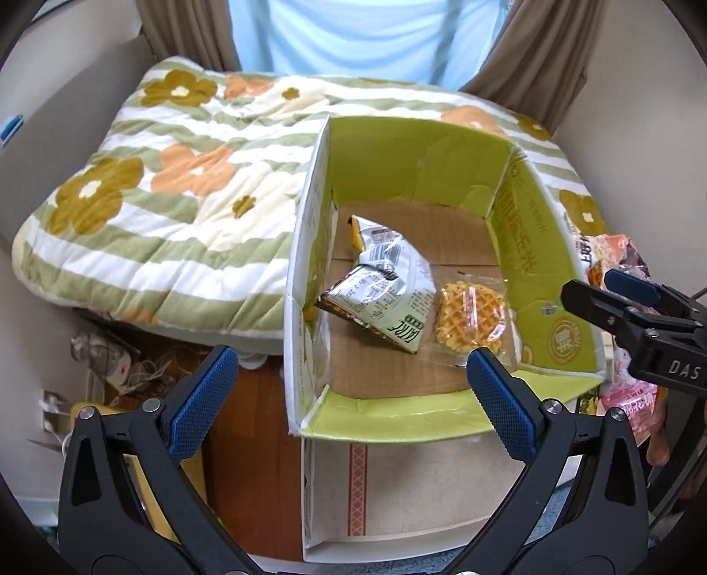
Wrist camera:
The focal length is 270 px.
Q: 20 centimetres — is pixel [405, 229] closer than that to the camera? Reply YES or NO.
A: NO
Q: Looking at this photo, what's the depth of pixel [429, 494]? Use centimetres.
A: about 22.3 centimetres
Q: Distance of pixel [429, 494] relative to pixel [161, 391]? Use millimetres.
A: about 1109 millimetres
